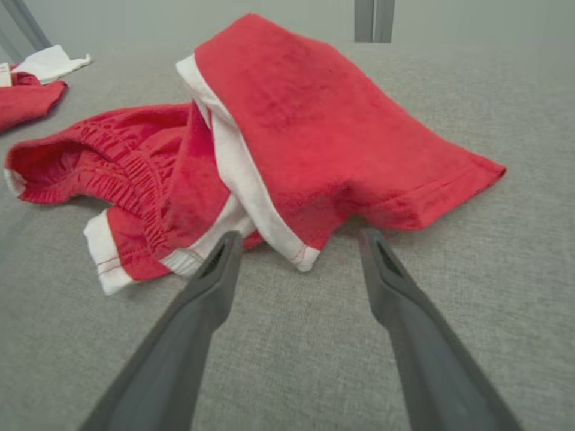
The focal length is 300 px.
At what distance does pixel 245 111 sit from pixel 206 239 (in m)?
0.061

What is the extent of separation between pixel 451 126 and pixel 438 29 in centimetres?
46.2

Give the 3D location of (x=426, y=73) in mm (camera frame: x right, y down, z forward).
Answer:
(122, -124, 256)

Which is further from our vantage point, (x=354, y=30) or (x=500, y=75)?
(x=354, y=30)

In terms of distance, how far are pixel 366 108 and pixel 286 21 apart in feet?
1.976

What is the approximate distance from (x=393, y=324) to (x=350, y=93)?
0.110 meters

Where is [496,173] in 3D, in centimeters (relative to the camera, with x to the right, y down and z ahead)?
(11.5, -2.3, 16.0)

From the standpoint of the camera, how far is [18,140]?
29.4 centimetres

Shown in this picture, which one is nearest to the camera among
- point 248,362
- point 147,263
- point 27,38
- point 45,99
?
point 248,362

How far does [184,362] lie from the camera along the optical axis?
65 millimetres

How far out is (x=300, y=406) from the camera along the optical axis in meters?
0.120

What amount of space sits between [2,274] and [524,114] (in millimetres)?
374

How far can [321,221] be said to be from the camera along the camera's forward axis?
137 millimetres

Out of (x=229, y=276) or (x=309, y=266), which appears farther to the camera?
(x=309, y=266)

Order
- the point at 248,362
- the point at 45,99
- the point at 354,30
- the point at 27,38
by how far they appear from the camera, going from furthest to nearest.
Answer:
the point at 27,38
the point at 354,30
the point at 45,99
the point at 248,362

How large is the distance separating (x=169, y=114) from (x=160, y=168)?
0.201 ft

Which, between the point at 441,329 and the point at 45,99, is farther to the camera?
the point at 45,99

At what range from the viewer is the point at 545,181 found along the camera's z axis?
16.3cm

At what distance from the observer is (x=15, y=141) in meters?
0.294

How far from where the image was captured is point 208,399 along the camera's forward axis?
5.04 inches

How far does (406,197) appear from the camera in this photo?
0.424 feet

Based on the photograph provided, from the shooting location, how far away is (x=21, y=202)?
0.231 m

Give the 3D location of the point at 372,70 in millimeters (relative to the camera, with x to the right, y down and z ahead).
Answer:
(79, -133, 270)
